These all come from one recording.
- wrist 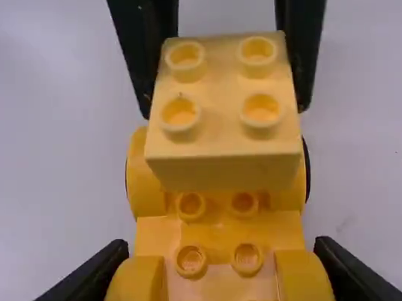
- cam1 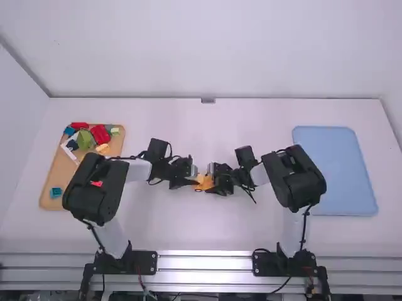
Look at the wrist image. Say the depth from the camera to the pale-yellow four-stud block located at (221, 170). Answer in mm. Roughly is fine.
65
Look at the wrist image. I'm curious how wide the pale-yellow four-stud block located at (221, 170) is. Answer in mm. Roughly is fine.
32
